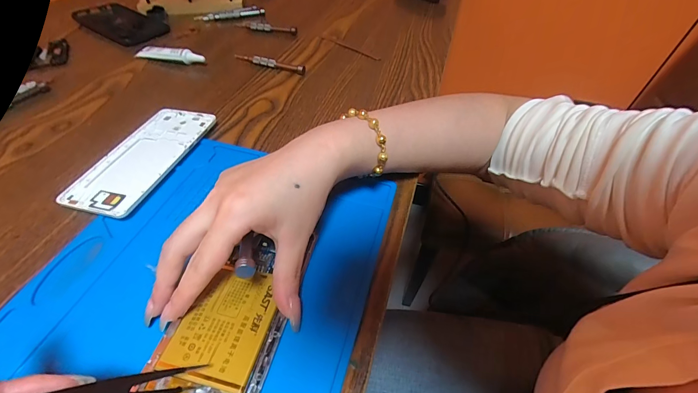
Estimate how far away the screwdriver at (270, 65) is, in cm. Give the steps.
Opposite edges: (235, 55), (305, 71)
Physical span across the line of sight ~ 9.9 cm
Span in the image = sqrt((305 - 235)**2 + (71 - 55)**2) = 72 px
Focal length ~ 330 px
Depth = focal length * physical span / span in the image = 330 * 9.9 / 72 = 45.4 cm
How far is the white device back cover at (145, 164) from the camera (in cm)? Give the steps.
Opposite edges: (86, 212), (203, 113)
Physical span across the line of sight ~ 15.0 cm
Span in the image = sqrt((203 - 86)**2 + (212 - 113)**2) = 153 px
Depth = focal length * physical span / span in the image = 330 * 15.0 / 153 = 32.4 cm
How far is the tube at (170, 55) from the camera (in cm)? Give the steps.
Opposite edges: (138, 51), (205, 60)
Physical span across the line of sight ~ 9.4 cm
Span in the image = sqrt((205 - 138)**2 + (60 - 51)**2) = 68 px
Depth = focal length * physical span / span in the image = 330 * 9.4 / 68 = 45.6 cm
